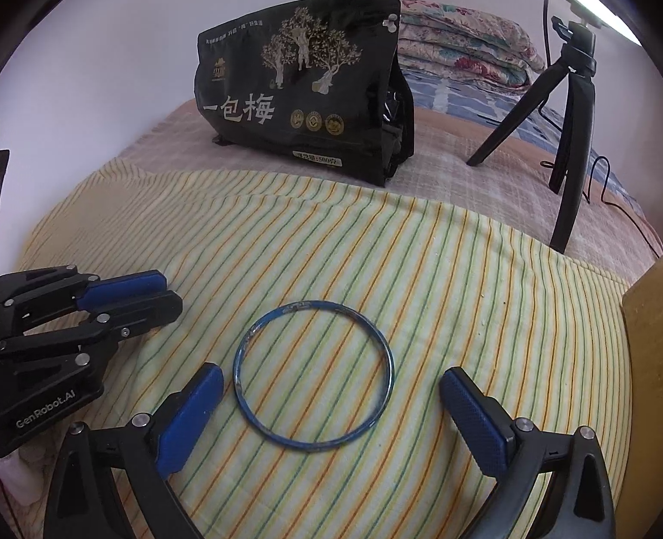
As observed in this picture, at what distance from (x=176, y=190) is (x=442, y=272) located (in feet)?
0.723

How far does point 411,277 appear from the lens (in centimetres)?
13.5

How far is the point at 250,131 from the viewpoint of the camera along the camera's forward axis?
0.224m

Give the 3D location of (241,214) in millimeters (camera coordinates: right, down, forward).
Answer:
(-61, -39, 172)

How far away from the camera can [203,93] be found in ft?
0.735

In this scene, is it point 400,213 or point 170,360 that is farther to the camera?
point 400,213

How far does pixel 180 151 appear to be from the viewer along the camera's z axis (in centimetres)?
26.9

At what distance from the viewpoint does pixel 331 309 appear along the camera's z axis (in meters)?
0.126

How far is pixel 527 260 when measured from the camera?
0.461 ft

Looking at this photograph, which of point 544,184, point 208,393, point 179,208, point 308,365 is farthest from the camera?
point 544,184

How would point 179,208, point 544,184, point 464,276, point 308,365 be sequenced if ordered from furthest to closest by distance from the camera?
point 544,184 → point 179,208 → point 464,276 → point 308,365

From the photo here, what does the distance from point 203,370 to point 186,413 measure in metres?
0.026

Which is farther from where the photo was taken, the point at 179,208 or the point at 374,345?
the point at 179,208

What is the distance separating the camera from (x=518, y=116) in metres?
0.164

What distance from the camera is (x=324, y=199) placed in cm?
17.9

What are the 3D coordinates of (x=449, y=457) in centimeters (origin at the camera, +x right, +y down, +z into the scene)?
(4.8, 7.5, 7.9)

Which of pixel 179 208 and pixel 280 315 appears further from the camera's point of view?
pixel 179 208

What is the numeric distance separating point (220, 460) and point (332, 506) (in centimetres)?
4.9

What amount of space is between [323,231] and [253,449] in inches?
4.82

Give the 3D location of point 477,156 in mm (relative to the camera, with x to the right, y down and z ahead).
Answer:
(149, -119, 225)

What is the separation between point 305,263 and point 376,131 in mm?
102

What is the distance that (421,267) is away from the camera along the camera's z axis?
139 millimetres

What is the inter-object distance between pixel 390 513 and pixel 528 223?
21.8cm
